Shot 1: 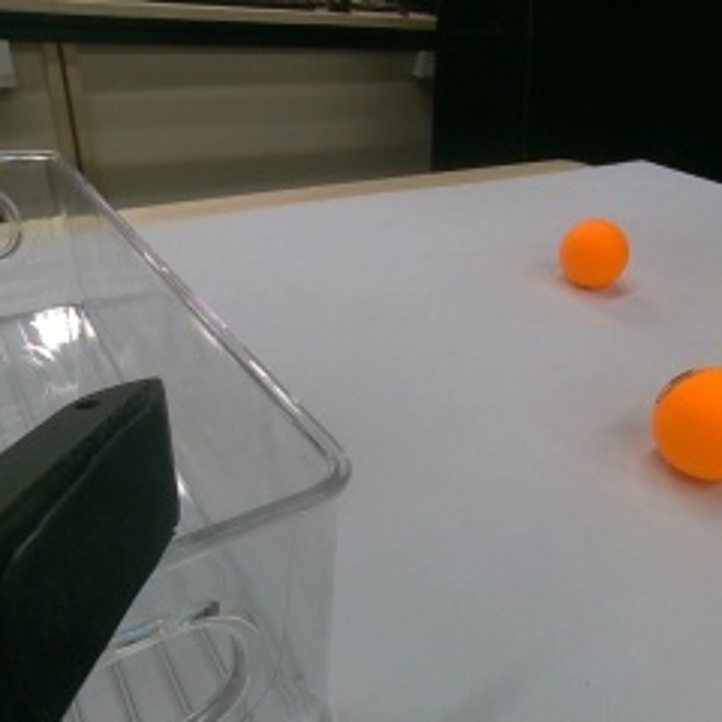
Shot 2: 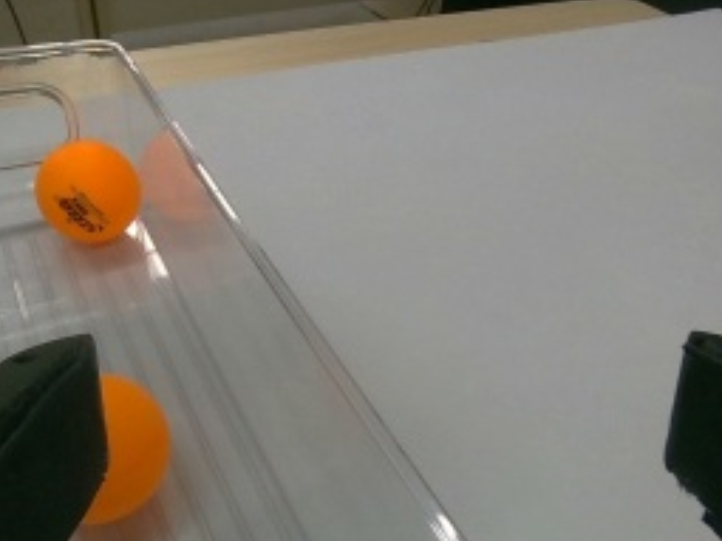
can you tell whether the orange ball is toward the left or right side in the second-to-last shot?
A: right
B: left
A
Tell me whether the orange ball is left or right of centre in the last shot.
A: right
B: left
B
